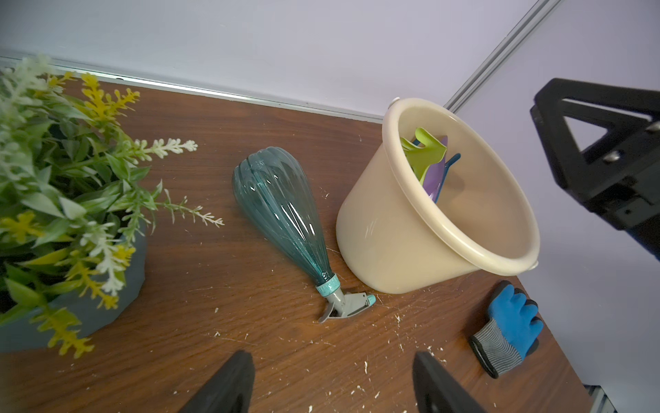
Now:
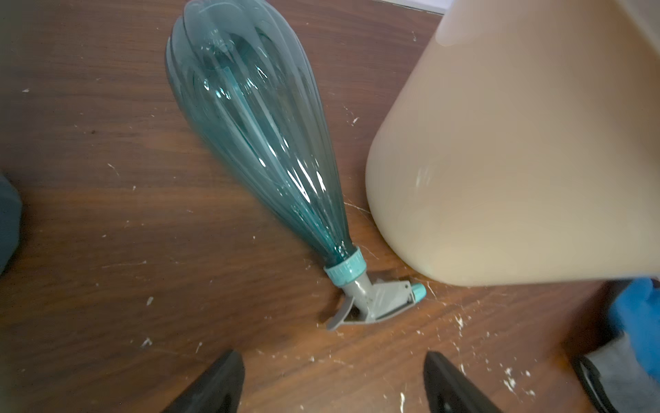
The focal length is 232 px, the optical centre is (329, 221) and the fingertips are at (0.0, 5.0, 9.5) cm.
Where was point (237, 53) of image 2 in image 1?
[271, 171]
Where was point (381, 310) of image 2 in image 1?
[349, 310]
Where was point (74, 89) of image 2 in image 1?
[160, 185]
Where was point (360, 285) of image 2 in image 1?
[336, 295]
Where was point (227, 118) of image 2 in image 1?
[267, 206]
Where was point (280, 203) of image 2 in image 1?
[291, 249]
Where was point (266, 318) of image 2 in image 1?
[283, 318]
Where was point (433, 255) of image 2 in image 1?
[378, 277]
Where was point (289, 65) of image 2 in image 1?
[295, 172]
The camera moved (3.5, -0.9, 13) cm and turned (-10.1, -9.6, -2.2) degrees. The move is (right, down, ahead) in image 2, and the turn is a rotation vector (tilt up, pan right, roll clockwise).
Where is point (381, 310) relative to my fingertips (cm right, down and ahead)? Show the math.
Match in image 1: (349, 310)
Lens distortion: small, but non-square pixels can throw off triangulation
Estimated depth ≈ 17.9 cm
Right of the camera ≈ 3.9 cm
Down from the camera ≈ 6.4 cm
Offset = (right, down, depth) - fingertips = (3.9, 6.4, 17.9) - (0.0, 5.0, 9.5) = (3.9, 1.4, 8.4) cm
If I closed now, would that point be between the fingertips? no
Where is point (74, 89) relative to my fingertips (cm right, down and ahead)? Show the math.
Match in image 1: (160, 185)
Lens distortion: small
Corrected for the turn = (160, 185) rotated by (10.1, 9.6, 2.2) degrees = (210, 142)
Disparity in x = 210 - 74 = 136 px
Pixels from centre = 210 - 329 = -119 px
Depth = (focal length × move right - pixels from centre × move ahead) / disparity = (232 × 3.5 - (-119) × 13) / 136 = (812 - (-1547)) / 136 = 2359 / 136 = 17.3 cm
Right of the camera ≈ -19.1 cm
Down from the camera ≈ -9.2 cm
Offset = (right, down, depth) - fingertips = (-19.1, -9.2, 17.3) - (0.0, 5.0, 9.5) = (-19.1, -14.2, 7.8) cm
If I closed now, would that point be between the fingertips? no
